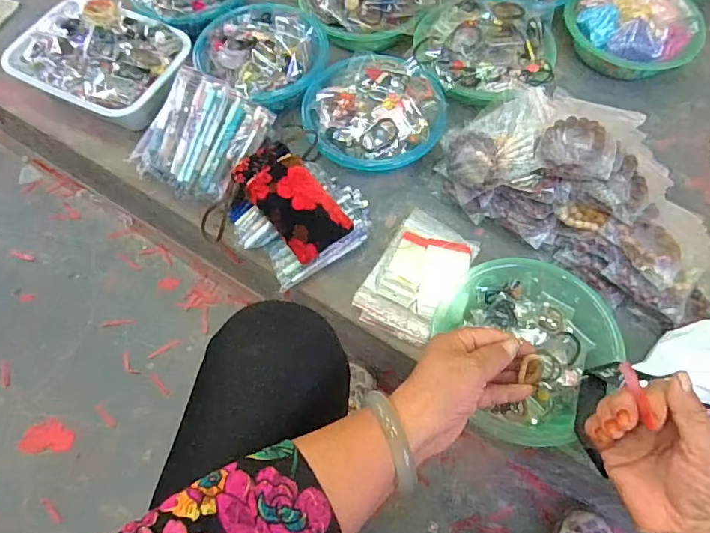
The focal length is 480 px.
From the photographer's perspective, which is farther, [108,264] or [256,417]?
[108,264]

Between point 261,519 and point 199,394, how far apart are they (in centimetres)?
13.2

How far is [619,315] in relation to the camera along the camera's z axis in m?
0.695

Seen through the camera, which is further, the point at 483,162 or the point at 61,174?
the point at 61,174

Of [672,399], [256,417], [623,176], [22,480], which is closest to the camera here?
[672,399]

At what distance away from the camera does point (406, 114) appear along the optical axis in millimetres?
738

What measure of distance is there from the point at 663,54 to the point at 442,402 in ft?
2.668

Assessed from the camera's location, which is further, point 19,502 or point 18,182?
point 18,182

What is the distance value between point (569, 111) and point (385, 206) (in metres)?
0.302

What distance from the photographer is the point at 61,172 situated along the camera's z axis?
1031mm

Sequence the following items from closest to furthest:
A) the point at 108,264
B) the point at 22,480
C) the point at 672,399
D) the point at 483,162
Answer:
1. the point at 672,399
2. the point at 483,162
3. the point at 22,480
4. the point at 108,264

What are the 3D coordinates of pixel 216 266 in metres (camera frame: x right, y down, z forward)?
(-0.267, 0.000, 0.934)

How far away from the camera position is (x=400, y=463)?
13.05 inches

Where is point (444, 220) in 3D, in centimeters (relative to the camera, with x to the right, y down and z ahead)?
(14.2, -7.3, 75.8)

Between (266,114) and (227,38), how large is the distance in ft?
0.564

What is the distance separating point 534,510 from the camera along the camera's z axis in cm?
75.0

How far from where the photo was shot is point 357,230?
2.351 feet

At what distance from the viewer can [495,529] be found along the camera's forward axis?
74.1cm

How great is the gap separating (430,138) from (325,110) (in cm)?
17.0

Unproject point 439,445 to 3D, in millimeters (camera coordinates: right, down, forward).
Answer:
(64, 135, 359)

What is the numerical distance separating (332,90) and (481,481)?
2.229ft

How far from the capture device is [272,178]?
684 mm

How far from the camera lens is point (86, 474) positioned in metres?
0.790
